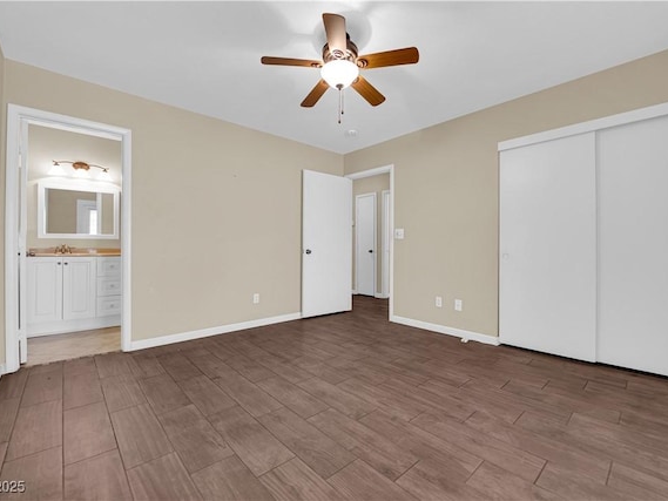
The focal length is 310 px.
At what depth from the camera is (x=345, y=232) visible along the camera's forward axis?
474cm

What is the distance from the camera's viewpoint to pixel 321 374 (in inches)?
96.4

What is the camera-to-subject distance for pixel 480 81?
274 cm

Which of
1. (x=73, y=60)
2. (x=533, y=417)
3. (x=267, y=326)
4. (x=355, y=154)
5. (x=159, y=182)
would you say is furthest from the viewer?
(x=355, y=154)

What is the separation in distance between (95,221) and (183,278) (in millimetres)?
2148

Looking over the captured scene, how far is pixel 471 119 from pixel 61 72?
154 inches

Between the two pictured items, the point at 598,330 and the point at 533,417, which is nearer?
the point at 533,417

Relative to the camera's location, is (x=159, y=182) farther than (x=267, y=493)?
Yes

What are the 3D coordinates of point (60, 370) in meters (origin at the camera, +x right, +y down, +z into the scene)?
(-2.25, 0.99, 2.53)

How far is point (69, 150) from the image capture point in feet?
13.5

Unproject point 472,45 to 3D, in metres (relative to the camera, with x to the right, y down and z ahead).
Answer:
(1.02, -1.51, 2.25)

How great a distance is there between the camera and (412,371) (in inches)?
99.2

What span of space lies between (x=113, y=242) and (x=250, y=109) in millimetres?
2926

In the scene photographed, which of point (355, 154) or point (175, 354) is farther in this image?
point (355, 154)

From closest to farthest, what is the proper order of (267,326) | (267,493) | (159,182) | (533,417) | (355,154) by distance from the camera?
(267,493)
(533,417)
(159,182)
(267,326)
(355,154)

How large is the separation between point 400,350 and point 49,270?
410 cm

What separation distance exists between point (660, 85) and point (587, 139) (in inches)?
20.7

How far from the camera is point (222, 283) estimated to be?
360 cm

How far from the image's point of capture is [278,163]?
161 inches

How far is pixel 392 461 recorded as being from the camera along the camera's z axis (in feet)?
4.79

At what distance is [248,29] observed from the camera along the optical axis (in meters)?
2.10

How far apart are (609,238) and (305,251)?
3.22 m

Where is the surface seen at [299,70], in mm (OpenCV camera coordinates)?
(-283, -1503, 2569)
